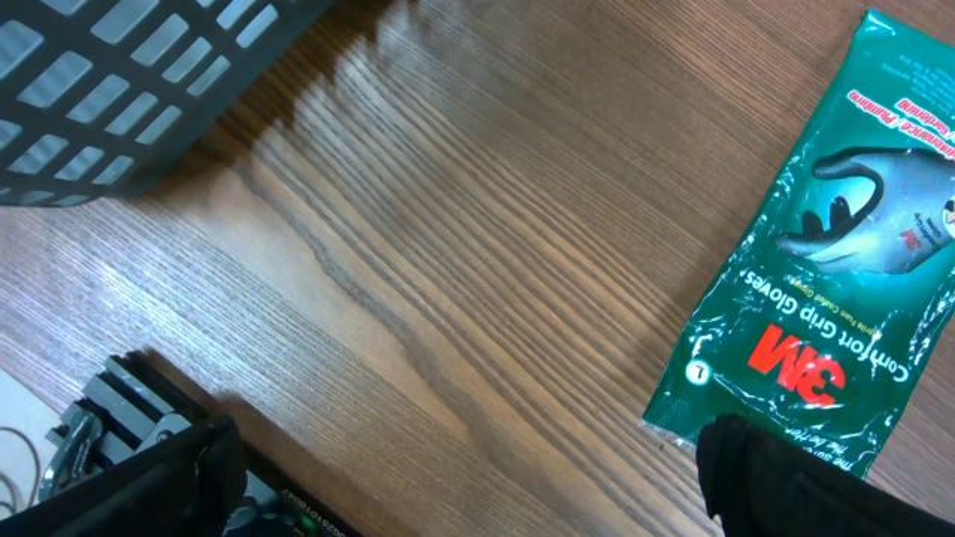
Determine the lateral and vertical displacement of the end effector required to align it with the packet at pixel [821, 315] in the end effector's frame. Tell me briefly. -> You'd move 20.5 centimeters right and 7.8 centimeters down.
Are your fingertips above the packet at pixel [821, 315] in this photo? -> No.
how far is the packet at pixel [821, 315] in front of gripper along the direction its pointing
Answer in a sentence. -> To be level with the packet at pixel [821, 315], the gripper must still advance 17.5 centimeters.
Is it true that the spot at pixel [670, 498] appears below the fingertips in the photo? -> Yes.
